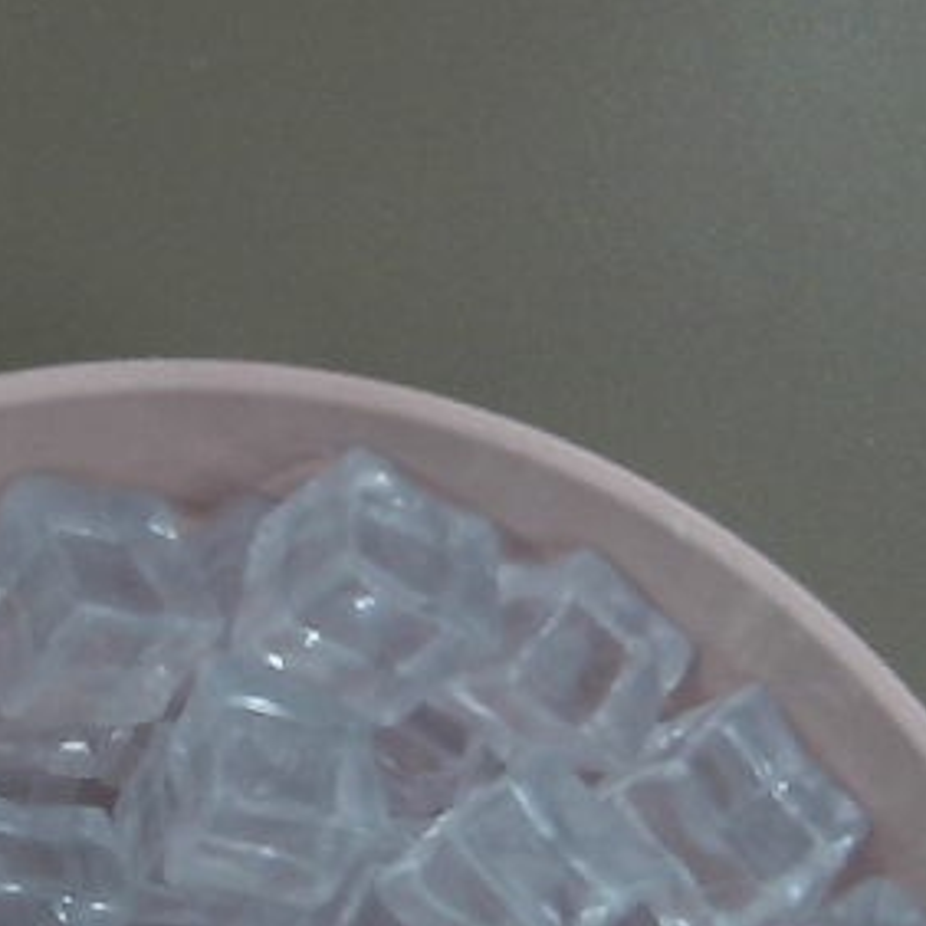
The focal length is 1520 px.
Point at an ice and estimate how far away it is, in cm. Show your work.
Location: (366, 602)
Edge pixels: (258, 529), (492, 648)
Size in pixels = √((492 - 258)² + (648 - 529)²) = 263 px
Physical size ≈ 3.1 cm
Distance = focal length · physical size / size in pixels = 1520 · 3.1 / 263 = 17.9 cm
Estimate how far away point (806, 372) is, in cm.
27.4
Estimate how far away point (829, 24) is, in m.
0.284
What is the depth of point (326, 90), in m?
0.273
